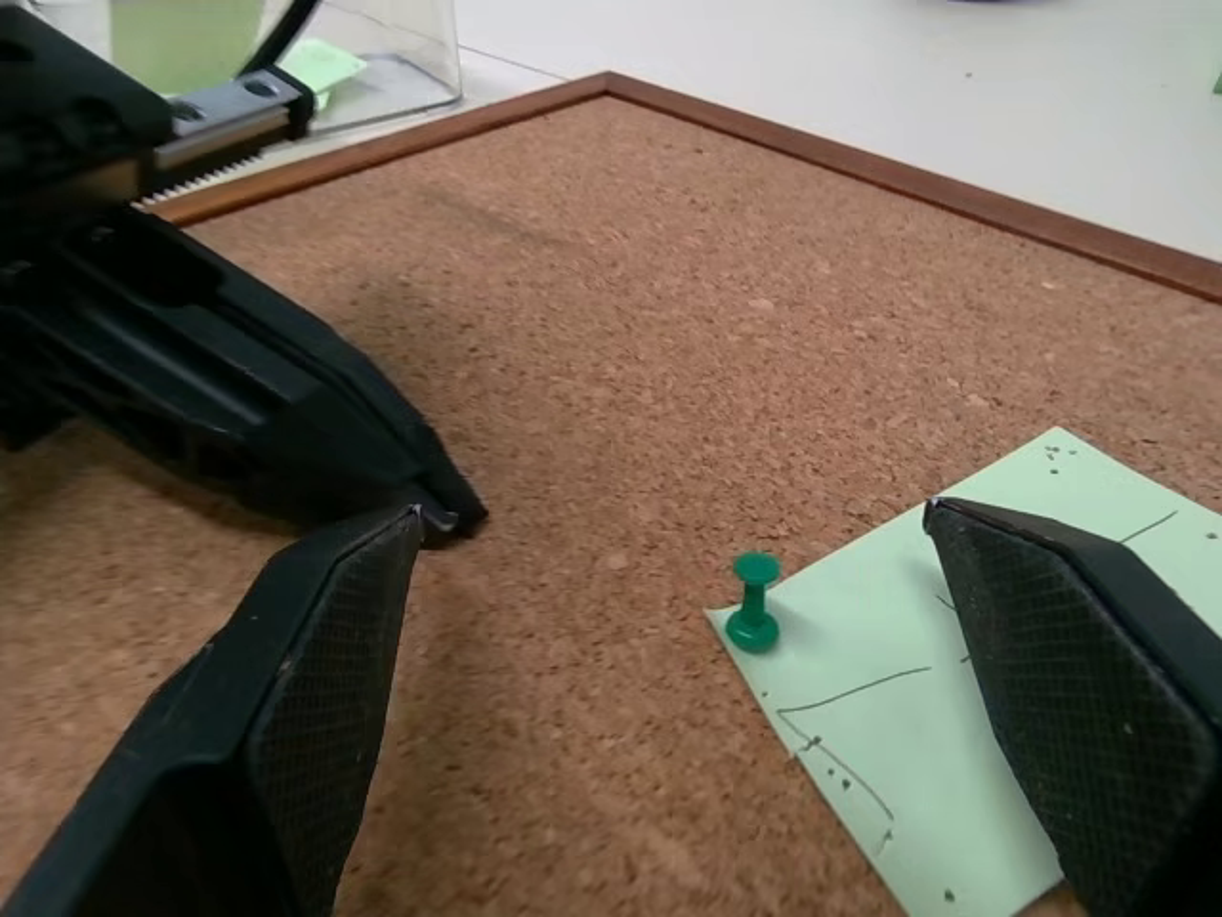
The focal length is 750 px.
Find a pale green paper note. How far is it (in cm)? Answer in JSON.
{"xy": [930, 803], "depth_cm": 9.2}
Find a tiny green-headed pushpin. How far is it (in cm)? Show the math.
Pixel: (753, 629)
Endpoints: (751, 652), (754, 553)
Size in the image = sqrt((754 - 751)**2 + (652 - 553)**2) = 99 px
Real size ~ 1.5 cm
Depth = focal length * real size / size in the image = 750 * 1.5 / 99 = 11.4 cm
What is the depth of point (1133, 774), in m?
0.06
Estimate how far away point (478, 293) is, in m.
0.18
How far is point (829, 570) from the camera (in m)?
0.12
